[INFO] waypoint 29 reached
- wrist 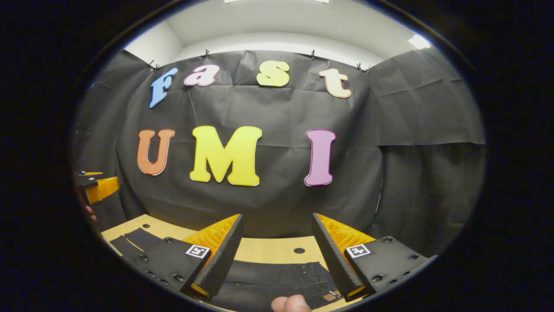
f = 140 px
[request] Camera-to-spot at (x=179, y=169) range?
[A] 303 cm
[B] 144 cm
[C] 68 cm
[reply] [C]
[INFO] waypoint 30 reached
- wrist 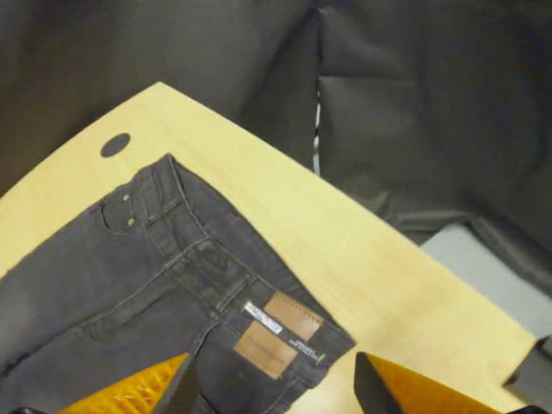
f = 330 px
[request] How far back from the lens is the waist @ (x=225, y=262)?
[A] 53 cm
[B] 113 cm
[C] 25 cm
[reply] [C]
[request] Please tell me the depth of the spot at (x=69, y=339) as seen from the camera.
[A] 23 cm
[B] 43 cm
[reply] [A]
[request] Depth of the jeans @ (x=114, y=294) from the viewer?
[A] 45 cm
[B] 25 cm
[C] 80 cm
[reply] [B]
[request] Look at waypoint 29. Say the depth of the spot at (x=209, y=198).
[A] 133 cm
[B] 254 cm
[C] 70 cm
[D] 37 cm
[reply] [C]
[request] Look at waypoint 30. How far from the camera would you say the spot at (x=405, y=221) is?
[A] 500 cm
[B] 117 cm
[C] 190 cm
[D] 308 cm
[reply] [B]
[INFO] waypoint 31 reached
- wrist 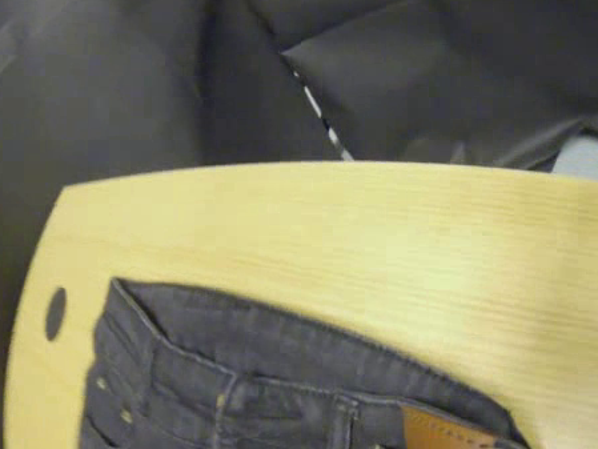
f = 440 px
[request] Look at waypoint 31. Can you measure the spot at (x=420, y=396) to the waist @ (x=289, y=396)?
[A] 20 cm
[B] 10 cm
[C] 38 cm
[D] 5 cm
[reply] [D]
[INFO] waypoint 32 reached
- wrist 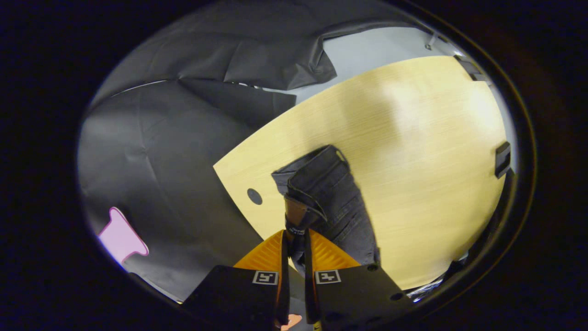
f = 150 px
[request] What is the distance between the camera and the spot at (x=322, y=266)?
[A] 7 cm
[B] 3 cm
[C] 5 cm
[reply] [A]
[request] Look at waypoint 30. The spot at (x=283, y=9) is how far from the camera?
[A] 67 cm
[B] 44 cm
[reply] [A]
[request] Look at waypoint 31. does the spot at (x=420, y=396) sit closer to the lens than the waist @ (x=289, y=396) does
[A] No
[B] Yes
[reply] [B]
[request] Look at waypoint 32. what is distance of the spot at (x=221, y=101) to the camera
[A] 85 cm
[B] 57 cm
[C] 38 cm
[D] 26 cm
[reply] [B]
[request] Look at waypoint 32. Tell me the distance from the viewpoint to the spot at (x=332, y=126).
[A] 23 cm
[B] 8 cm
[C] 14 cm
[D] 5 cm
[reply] [A]
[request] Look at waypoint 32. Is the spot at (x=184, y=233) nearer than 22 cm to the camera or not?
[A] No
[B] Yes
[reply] [A]
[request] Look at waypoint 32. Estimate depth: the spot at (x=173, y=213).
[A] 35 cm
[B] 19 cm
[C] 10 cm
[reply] [A]
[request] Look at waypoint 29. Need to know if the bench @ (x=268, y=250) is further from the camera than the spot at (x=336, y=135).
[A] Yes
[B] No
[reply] [B]
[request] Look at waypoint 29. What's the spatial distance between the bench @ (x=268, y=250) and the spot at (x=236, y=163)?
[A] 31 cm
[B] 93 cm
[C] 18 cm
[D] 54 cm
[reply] [D]
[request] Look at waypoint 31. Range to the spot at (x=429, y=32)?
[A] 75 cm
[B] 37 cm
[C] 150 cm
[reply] [A]
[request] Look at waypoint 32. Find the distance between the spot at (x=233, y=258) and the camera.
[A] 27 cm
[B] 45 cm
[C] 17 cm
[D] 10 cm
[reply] [B]
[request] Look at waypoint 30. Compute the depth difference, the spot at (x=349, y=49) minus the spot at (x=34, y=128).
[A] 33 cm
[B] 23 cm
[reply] [B]
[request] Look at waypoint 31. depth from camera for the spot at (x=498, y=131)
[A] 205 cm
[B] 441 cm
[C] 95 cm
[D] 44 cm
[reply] [C]
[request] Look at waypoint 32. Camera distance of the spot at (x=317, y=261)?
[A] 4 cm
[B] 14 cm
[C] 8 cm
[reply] [C]
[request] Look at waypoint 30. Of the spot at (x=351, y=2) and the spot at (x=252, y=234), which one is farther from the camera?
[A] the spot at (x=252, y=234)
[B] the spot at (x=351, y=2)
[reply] [B]
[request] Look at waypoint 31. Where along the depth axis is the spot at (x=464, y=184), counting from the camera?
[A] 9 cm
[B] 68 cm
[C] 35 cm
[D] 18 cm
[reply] [D]
